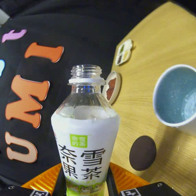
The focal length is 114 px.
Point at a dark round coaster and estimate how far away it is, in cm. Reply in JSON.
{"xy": [143, 153], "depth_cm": 22.0}
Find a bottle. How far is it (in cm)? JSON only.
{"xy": [85, 138], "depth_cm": 7.9}
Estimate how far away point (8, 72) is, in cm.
64.2
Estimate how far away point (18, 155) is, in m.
0.723
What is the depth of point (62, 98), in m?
0.691
